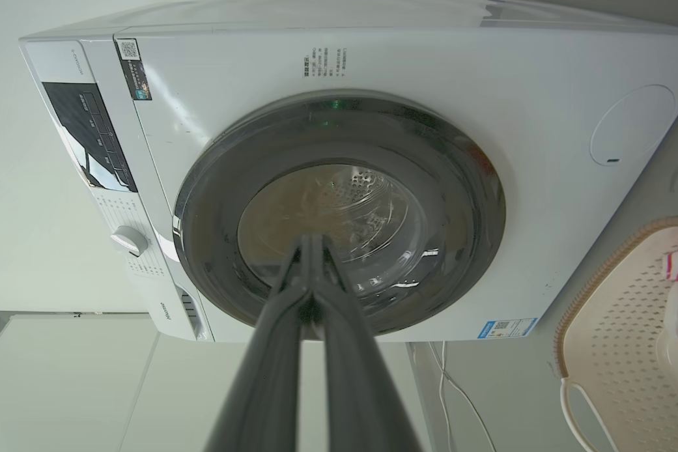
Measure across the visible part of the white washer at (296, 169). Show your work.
Actual size ≈ 81.2 cm
Edges: (79, 172), (643, 166)
Size in the image = √((643 − 79)² + (172 − 166)²) = 564 px
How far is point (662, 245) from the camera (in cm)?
34.5
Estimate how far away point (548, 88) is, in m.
0.375
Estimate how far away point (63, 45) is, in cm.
34.6
